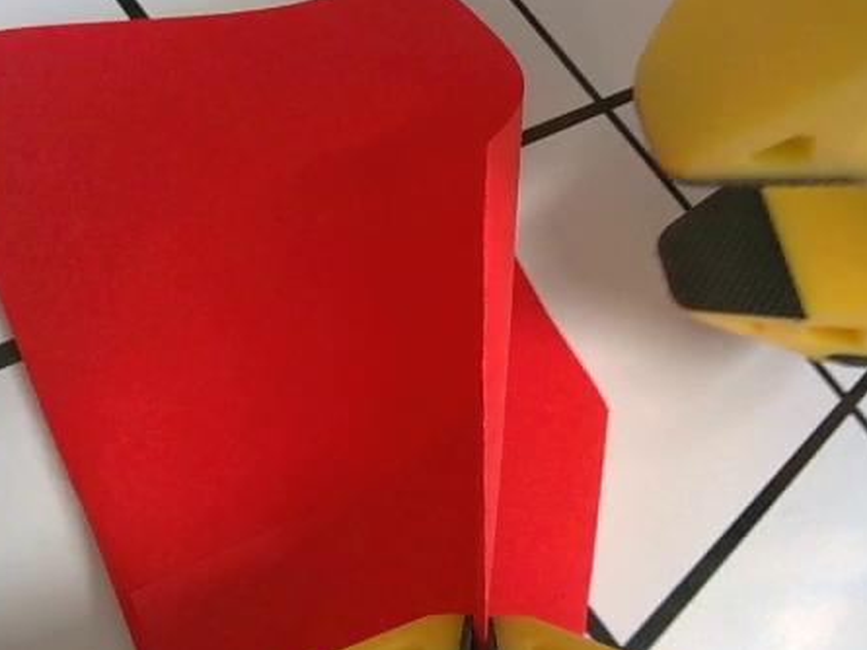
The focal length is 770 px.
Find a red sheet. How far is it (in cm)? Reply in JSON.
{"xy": [246, 215], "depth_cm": 14.2}
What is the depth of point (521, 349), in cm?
15.7
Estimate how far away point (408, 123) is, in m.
0.170
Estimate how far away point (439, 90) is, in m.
0.180
